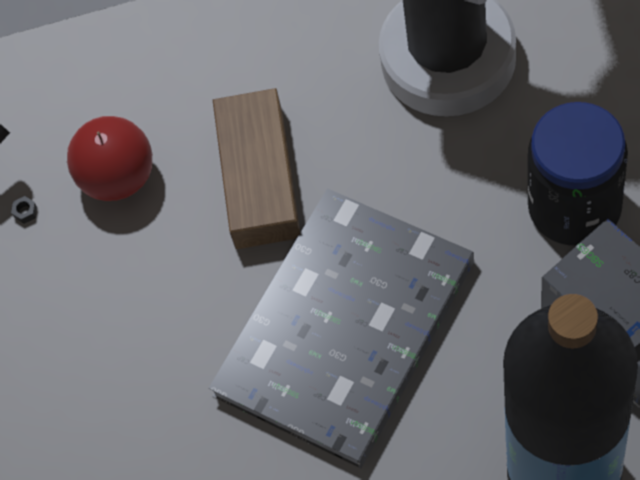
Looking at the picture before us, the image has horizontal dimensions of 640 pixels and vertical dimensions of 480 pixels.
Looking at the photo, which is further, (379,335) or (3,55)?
(3,55)

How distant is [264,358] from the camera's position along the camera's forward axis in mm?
1377

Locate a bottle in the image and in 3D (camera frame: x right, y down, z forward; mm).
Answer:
(568,393), at (158, 98, 1083)

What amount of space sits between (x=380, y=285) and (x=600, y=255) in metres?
0.19

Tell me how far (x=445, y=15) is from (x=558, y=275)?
23.4 cm

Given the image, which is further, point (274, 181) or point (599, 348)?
point (274, 181)

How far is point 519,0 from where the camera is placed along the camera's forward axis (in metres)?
1.52

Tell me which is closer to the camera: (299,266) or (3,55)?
(299,266)

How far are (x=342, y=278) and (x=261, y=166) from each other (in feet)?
0.40

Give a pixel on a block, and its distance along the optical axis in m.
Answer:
(255, 169), 1.437 m

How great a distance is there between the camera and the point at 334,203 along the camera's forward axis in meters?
1.43

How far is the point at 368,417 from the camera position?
1.34 meters

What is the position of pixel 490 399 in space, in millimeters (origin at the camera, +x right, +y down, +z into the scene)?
(137, 128, 1360)

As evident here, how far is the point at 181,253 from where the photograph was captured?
57.05 inches

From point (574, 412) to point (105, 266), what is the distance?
50.7 cm

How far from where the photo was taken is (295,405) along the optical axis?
1356 millimetres

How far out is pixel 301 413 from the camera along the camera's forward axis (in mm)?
1352

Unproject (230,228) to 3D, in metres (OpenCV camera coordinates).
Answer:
(-0.075, -0.010, 1.415)

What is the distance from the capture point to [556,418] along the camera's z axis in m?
1.10
